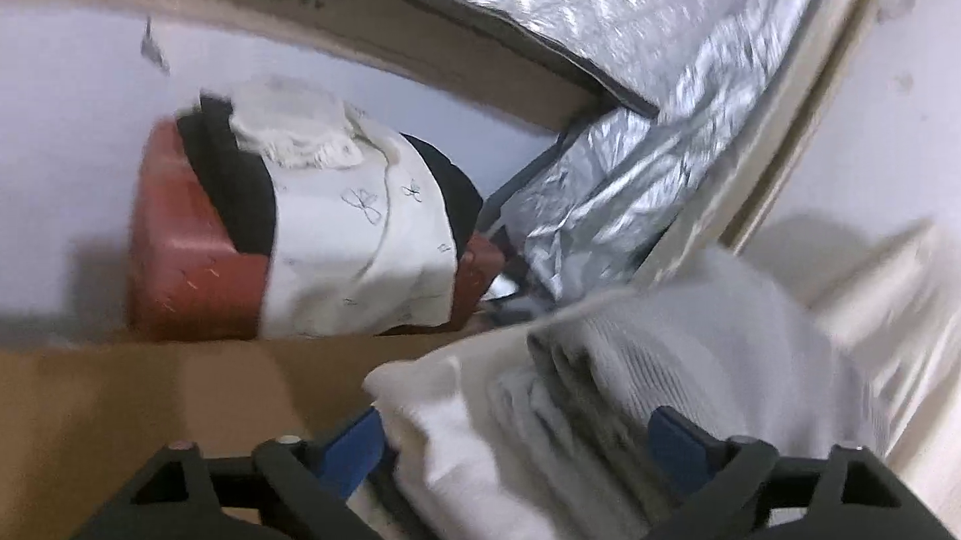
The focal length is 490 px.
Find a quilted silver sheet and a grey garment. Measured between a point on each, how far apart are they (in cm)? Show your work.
Quilted silver sheet: at (587, 219), depth ≈ 101.8 cm
Grey garment: at (605, 514), depth ≈ 19.2 cm
Offset across the image ≈ 31.1 cm
Depth offset = 101.8 - 19.2 = 82.6 cm
Distance = sqrt(offset across the image^2 + depth offset^2) = sqrt(31.1^2 + 82.6^2) = 88.3 cm
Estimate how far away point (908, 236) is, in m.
0.841
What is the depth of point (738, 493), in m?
0.076
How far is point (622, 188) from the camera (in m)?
1.021
